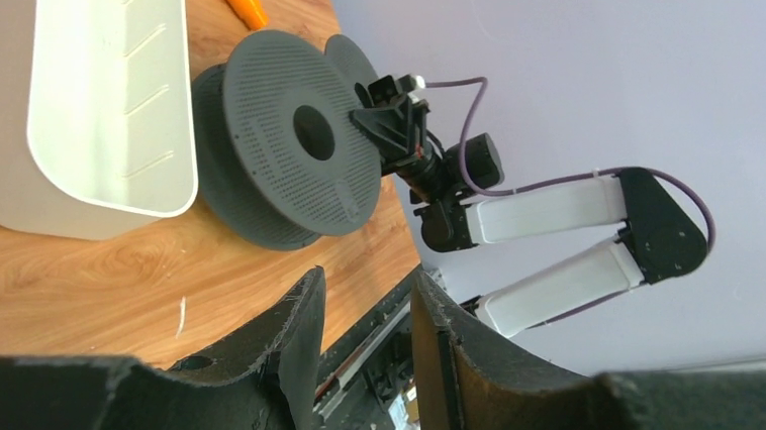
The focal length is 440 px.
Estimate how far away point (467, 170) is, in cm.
54.9
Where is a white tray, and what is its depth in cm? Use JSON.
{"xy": [82, 170], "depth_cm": 31.1}
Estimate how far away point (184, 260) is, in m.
0.370
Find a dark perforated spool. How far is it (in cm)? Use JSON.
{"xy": [282, 79], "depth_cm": 38.7}
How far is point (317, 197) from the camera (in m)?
0.384
